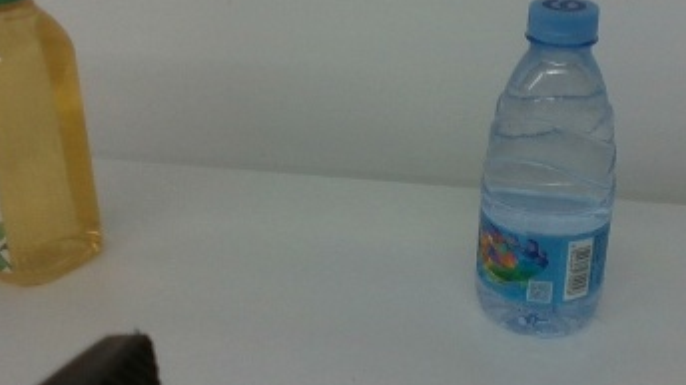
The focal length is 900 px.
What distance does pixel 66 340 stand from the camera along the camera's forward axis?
461mm

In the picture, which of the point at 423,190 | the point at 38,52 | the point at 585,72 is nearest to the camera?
the point at 585,72

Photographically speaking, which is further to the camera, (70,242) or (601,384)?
(70,242)

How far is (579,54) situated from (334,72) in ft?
0.881

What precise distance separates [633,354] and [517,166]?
0.378ft

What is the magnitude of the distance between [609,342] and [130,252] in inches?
10.86

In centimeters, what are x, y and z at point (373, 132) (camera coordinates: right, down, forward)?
(2.3, -4.5, 67.9)

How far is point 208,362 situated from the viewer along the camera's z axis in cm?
44.6

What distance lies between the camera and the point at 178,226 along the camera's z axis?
0.567m

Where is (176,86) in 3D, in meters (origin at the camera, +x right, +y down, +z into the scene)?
(-0.125, -0.080, 0.688)

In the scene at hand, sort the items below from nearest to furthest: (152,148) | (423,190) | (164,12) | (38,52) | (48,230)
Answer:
(38,52), (48,230), (423,190), (164,12), (152,148)

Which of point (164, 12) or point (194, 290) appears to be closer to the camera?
point (194, 290)

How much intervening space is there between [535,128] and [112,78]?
0.378 meters

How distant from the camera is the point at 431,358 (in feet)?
1.474

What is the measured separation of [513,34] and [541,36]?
0.206 metres

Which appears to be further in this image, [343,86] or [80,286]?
[343,86]

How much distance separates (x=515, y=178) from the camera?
17.26 inches

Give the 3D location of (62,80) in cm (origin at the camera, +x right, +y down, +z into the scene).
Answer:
(-14.5, -5.8, 48.3)

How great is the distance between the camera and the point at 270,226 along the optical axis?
0.569 m

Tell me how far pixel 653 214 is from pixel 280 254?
25.2 centimetres

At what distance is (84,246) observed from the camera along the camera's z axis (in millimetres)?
522

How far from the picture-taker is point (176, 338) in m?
0.463

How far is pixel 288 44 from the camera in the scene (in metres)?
0.658
